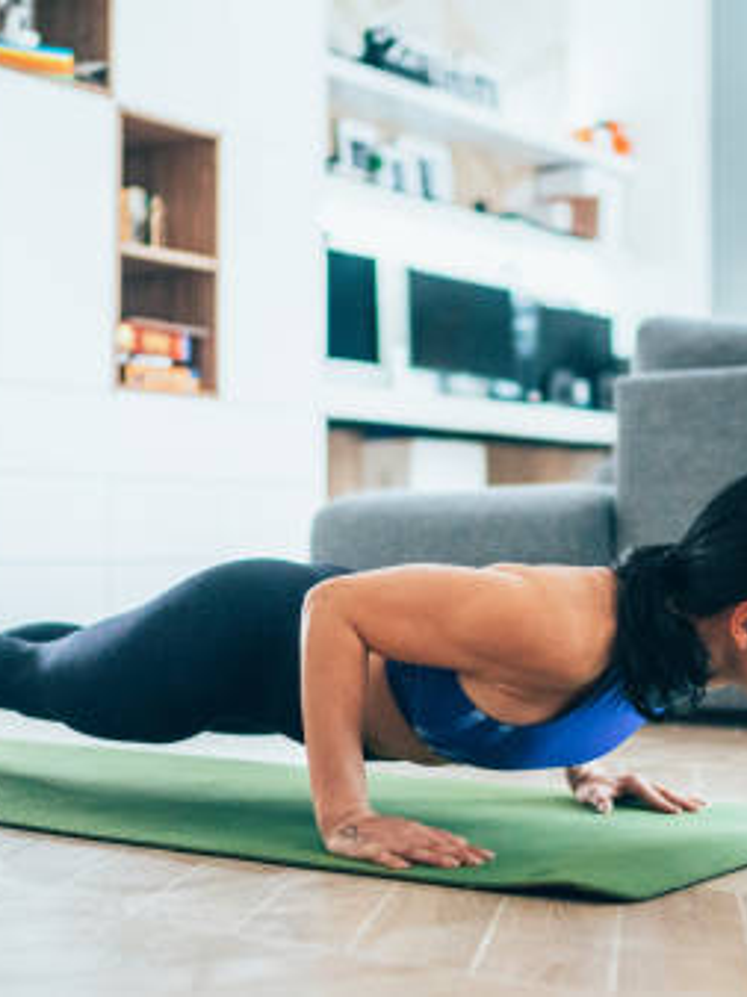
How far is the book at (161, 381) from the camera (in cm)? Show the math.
Edge pixels: (119, 375), (202, 381)
Actual size ≈ 25.5 cm
Size in pixels = √((202 − 119)² + (381 − 375)²) = 83 px
Focal length ≈ 1470 px
Distance from the camera = focal length × actual size ÷ size in pixels = 1470 × 25.5 ÷ 83 = 451.6 cm
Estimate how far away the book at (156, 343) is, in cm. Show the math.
Edge pixels: (116, 330), (206, 346)
Actual size ≈ 28.4 cm
Size in pixels = √((206 − 116)² + (346 − 330)²) = 91 px
Distance from the camera = focal length × actual size ÷ size in pixels = 1470 × 28.4 ÷ 91 = 458.8 cm
